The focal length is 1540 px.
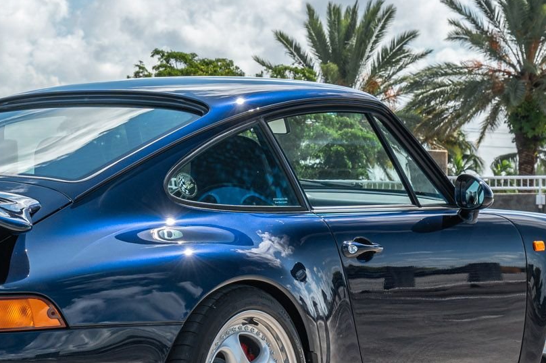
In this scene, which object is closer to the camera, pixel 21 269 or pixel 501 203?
pixel 21 269

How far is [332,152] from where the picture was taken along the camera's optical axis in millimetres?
5674

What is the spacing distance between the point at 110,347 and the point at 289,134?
1.33 metres

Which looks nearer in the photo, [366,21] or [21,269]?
[21,269]

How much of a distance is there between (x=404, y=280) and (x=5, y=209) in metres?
1.61

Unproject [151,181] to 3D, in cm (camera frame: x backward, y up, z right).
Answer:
(-476, 0, -38)

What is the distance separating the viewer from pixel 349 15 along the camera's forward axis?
1935 inches

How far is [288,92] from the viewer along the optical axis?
217 inches

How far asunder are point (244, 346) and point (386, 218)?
0.86 metres

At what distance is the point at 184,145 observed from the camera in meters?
4.95

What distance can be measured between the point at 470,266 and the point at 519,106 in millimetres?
37237

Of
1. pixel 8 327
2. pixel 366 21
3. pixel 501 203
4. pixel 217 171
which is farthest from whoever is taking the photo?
pixel 366 21

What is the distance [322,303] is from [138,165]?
2.57 ft

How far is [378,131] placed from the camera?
582 cm

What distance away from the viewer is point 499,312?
5.80 m

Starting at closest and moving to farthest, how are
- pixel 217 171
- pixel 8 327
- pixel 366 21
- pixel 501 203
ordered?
pixel 8 327, pixel 217 171, pixel 501 203, pixel 366 21

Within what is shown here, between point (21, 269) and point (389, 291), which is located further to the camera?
point (389, 291)

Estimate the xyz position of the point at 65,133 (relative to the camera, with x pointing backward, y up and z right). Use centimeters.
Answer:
(-516, 16, -70)

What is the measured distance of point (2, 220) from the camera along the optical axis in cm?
426

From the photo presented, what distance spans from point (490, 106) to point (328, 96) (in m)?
37.1

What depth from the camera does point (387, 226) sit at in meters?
5.43

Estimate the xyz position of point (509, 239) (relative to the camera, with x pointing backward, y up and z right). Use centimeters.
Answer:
(-592, -22, 90)

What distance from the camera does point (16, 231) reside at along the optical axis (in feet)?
14.1
